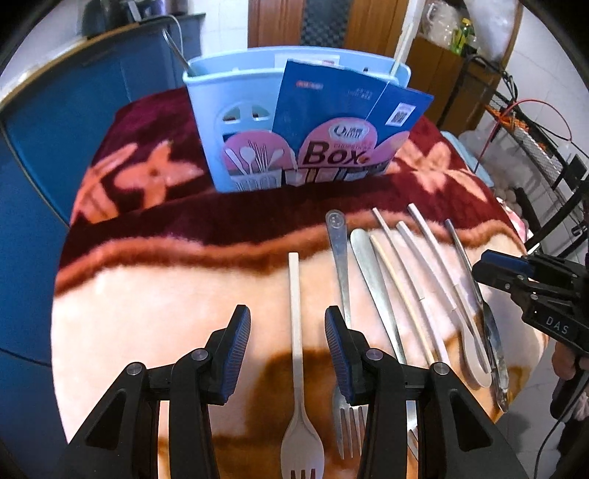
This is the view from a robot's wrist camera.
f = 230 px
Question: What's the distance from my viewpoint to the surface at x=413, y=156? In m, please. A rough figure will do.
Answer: It's 0.27 m away.

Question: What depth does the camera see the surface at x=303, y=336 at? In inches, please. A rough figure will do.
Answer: I'd estimate 5 in.

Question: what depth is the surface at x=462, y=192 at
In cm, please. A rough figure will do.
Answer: Around 23 cm.

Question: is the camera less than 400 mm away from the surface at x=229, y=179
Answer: yes

